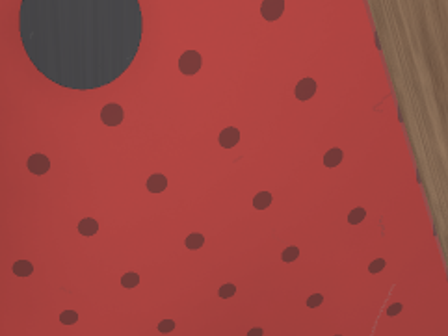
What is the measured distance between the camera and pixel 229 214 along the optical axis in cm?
13.0

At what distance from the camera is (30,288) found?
0.118m

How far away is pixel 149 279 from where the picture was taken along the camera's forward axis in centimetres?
12.9

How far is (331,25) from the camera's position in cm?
12.0

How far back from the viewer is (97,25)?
0.100 metres

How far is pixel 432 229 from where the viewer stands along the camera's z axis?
15.4 centimetres

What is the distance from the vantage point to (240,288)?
141 mm

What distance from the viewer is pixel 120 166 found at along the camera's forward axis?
0.115 m

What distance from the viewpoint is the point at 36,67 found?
100mm
